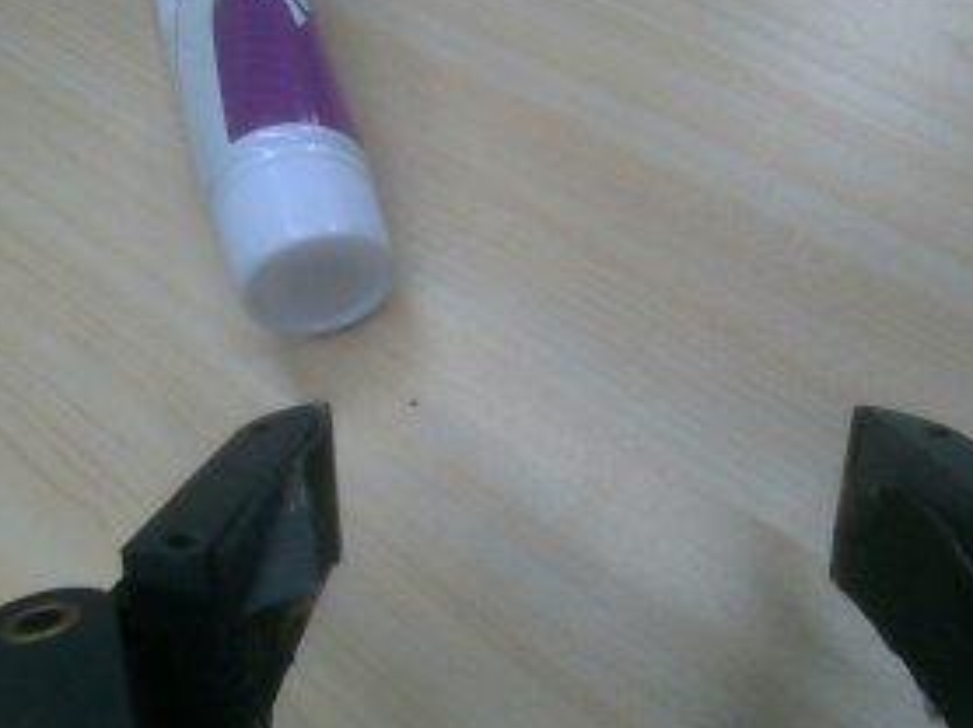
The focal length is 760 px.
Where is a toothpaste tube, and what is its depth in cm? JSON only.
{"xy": [274, 152], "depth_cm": 12.1}
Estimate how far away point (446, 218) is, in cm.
15.3
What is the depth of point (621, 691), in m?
0.12
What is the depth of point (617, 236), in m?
0.15
